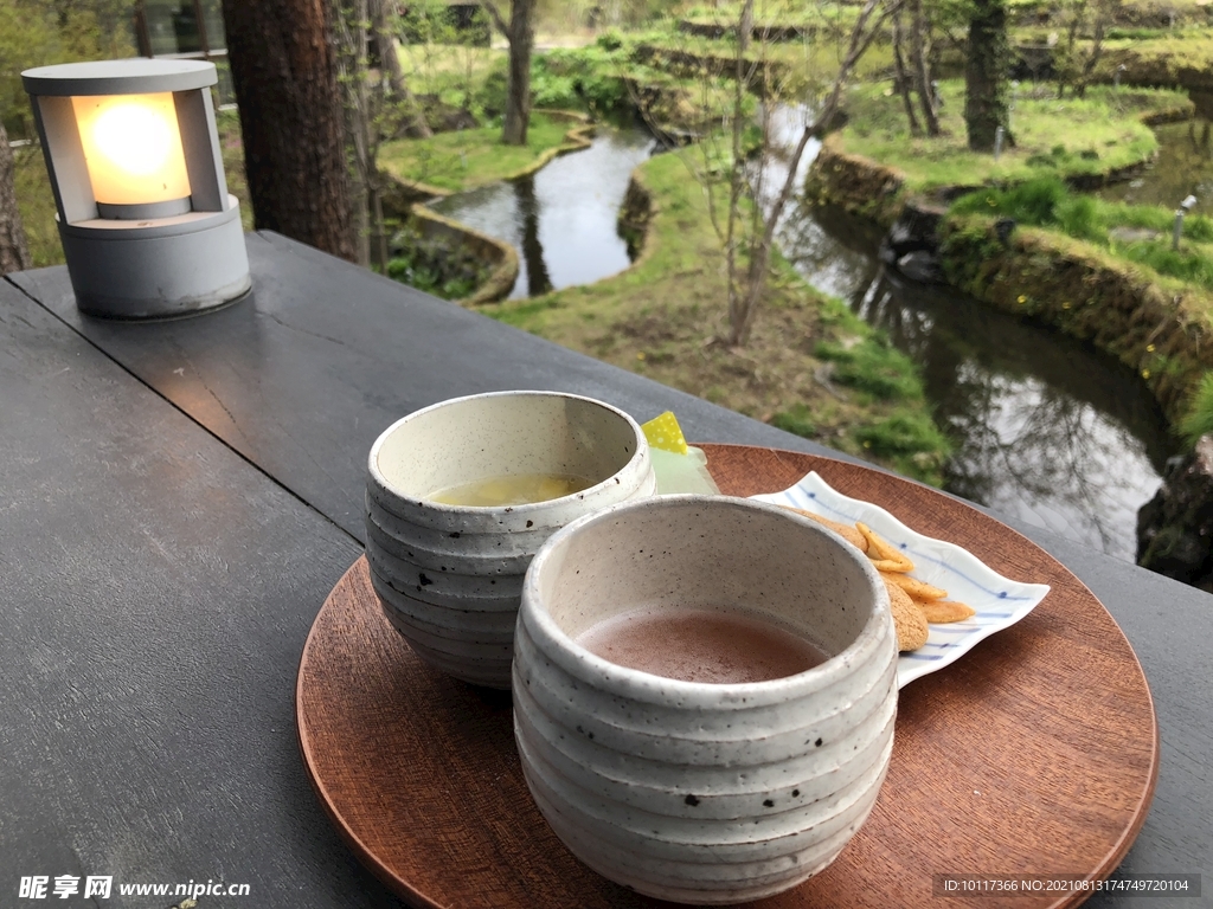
The white plate seen at 930,569 or the outdoor lantern: which one is nearer the camera?
A: the white plate
B: the outdoor lantern

A: the white plate

Whats the length of the outdoor lantern
A: 9.5 cm
B: 16.0 cm

B: 16.0 cm

What's the biggest dimension of the ribbed ceramic cup seen at 486,545?
A: 9.1 cm
B: 24.5 cm
C: 15.0 cm
D: 40.1 cm

A: 9.1 cm

Now determine: the fried snack seen at 836,528 or the ribbed ceramic cup seen at 486,545, which is farther from the camera?
A: the ribbed ceramic cup
B: the fried snack

B: the fried snack

